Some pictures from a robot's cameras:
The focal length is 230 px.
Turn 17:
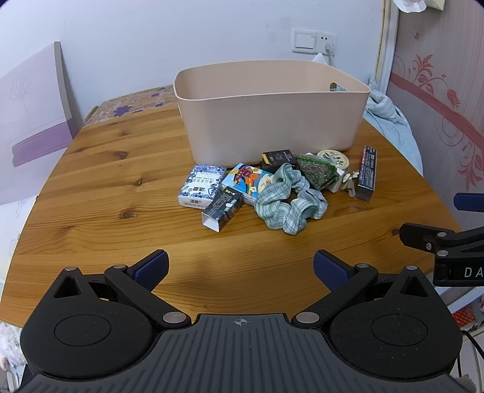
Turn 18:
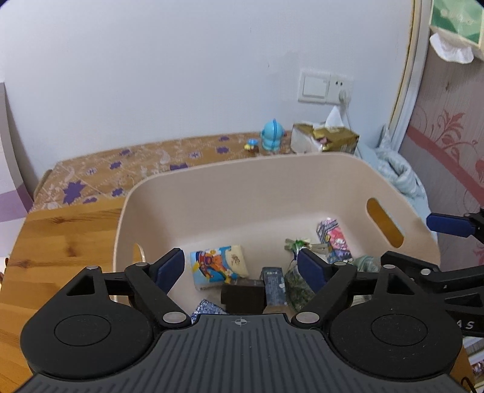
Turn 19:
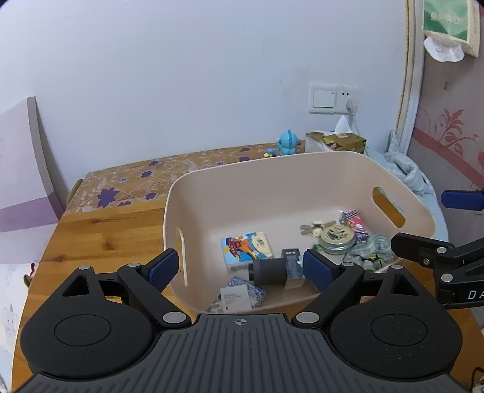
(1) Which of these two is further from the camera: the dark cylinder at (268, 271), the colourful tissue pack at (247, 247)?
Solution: The colourful tissue pack, it's more distant.
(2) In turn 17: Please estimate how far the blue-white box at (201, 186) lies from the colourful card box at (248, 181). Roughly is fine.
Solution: My estimate is 6 centimetres.
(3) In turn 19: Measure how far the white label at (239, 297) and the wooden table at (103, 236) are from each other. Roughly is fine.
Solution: Close to 29 centimetres.
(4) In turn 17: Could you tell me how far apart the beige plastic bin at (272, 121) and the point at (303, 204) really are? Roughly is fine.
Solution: Estimated: 12 centimetres.
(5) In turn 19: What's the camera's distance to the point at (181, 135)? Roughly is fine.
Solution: Depth: 58 centimetres.
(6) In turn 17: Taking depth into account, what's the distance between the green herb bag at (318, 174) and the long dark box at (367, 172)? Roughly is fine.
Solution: The distance is about 10 centimetres.
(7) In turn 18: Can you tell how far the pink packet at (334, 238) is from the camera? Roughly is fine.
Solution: Depth: 29 centimetres.
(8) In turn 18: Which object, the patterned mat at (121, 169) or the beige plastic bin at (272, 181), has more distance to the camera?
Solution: The farther one is the patterned mat.
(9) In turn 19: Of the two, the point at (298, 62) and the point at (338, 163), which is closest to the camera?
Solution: The point at (338, 163).
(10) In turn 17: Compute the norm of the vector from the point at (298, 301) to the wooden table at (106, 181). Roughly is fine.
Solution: About 34 centimetres.
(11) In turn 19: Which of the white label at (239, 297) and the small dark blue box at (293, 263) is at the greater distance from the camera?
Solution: the small dark blue box
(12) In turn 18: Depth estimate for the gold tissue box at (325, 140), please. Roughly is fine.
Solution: Around 43 centimetres.
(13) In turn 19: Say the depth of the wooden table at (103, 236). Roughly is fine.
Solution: Somewhere near 36 centimetres.
